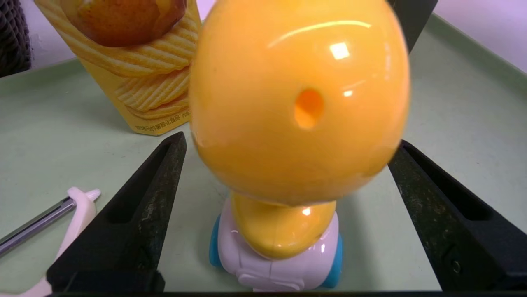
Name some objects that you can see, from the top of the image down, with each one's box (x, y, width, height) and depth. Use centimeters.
1. yellow toy figure: [189, 0, 221, 291]; 4.4 cm
2. yellow snack box: [35, 0, 166, 135]; 12.2 cm
3. metal rod: [0, 197, 75, 60]; 13.2 cm

